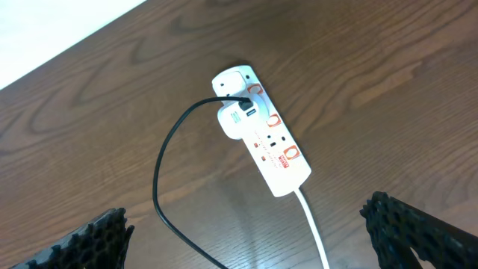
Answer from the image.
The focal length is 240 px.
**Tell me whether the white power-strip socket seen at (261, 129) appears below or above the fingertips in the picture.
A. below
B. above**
B

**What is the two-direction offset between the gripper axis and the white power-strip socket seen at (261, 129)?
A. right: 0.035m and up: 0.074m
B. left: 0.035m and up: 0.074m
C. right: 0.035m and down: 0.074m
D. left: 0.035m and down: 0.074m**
C

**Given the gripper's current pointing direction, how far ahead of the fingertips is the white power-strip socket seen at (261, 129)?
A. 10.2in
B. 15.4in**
A

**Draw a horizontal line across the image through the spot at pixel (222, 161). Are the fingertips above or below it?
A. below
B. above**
A

